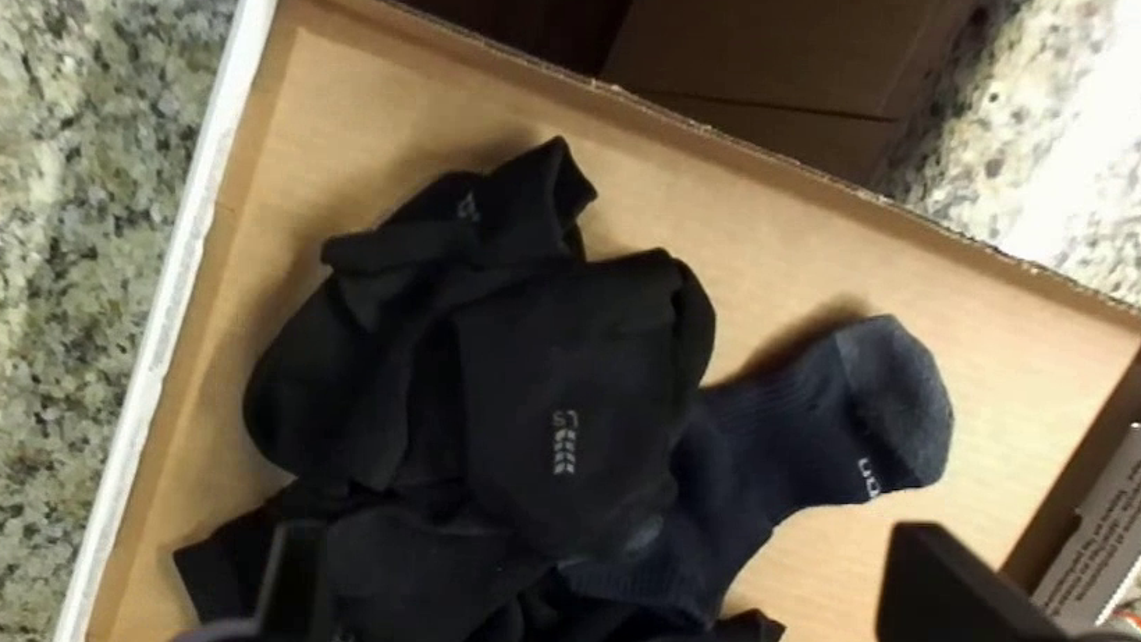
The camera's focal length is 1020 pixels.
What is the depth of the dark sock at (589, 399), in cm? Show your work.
Real size ≈ 11.2 cm
Opposite edges: (577, 268), (605, 555)
Apparent size = √((605 − 577)² + (555 − 268)²) = 288 px
Distance from the camera = focal length × real size / apparent size = 1020 × 11.2 / 288 = 39.7 cm
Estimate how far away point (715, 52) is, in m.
0.778
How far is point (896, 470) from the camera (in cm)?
41.9
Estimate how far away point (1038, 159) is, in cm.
40.1
